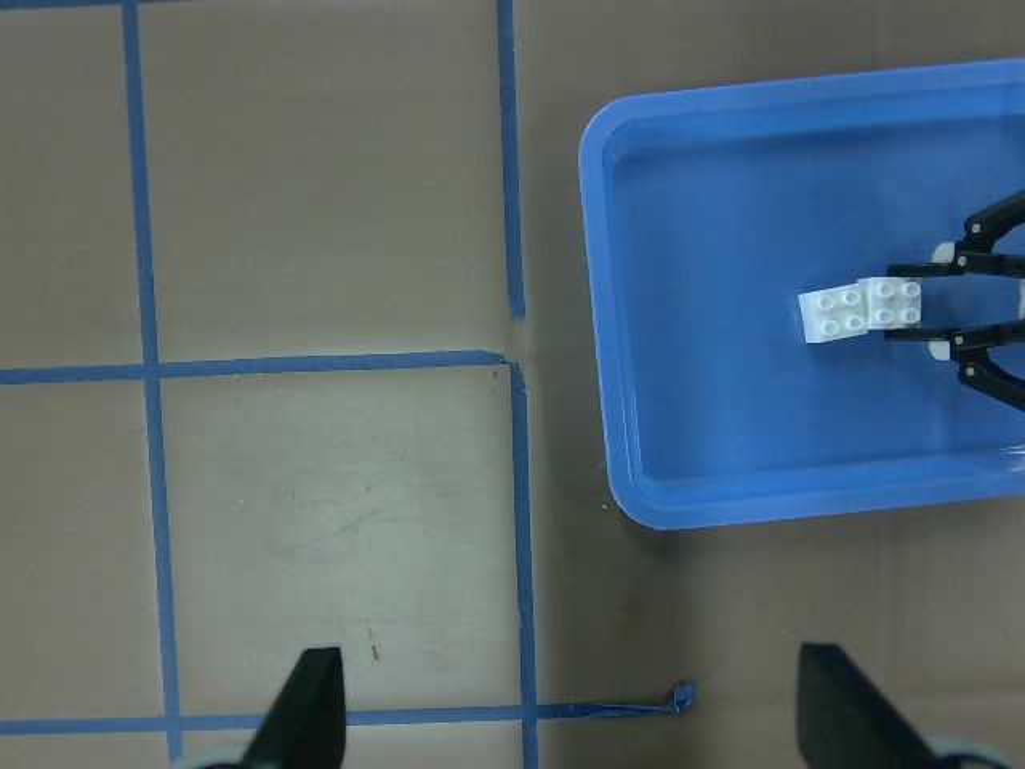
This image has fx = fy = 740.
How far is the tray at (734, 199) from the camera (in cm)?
44.9
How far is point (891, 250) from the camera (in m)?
0.48
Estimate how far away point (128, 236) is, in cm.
48.5
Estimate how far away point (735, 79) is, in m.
0.48
